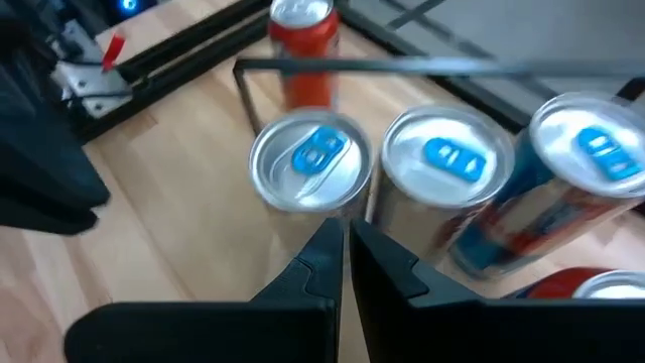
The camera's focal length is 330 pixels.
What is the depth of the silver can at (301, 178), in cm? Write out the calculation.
True size ≈ 4.9 cm
Edge pixels: (263, 198), (369, 145)
Size in pixels = sqrt((369 - 263)^2 + (198 - 145)^2) = 119 px
Distance = focal length * true size / size in pixels = 330 * 4.9 / 119 = 13.6 cm
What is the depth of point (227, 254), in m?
0.30
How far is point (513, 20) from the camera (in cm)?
167.7
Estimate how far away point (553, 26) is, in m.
1.64
